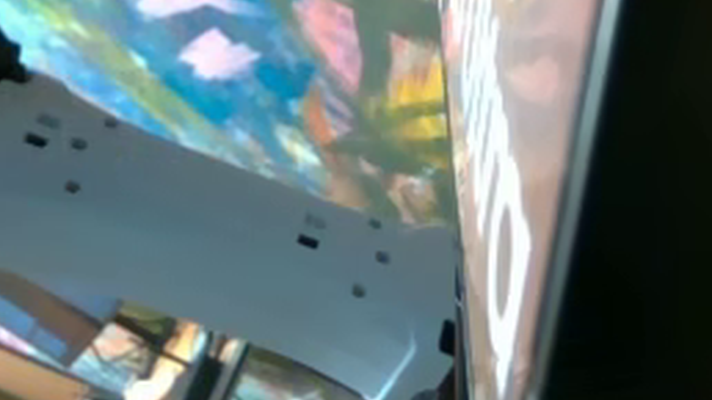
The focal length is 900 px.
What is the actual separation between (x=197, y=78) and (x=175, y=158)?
3.476ft

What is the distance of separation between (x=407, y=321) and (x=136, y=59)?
44.44 inches

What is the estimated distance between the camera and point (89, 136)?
330 mm

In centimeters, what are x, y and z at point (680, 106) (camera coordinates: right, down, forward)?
(1.7, -0.5, 4.5)

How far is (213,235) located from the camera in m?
0.33

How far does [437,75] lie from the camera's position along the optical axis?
116.5 cm

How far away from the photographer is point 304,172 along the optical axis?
1489mm

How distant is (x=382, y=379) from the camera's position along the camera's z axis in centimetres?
34.5

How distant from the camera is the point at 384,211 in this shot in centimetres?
150.5

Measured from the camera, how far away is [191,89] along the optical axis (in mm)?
1395

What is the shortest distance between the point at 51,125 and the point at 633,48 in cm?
31.0

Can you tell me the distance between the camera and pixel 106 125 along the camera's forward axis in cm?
33.6

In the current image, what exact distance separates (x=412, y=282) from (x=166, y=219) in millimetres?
93

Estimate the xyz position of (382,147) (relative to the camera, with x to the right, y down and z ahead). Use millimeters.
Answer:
(43, -80, 1350)

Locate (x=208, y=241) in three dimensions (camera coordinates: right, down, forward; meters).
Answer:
(-0.051, 0.014, 0.330)

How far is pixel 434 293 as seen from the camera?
13.55 inches

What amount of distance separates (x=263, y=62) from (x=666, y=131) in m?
1.25

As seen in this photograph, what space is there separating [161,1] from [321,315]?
0.98m
